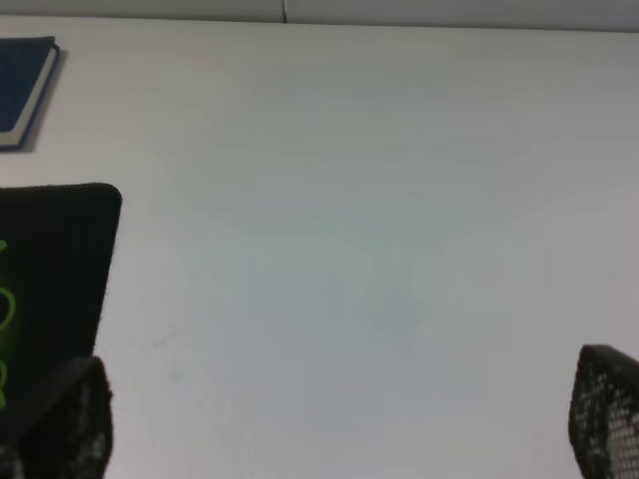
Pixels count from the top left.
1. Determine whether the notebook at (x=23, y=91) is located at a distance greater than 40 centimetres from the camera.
yes
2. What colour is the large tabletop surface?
White or light grey
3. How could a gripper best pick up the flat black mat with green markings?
Pinch it by an edge
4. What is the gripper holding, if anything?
Nothing
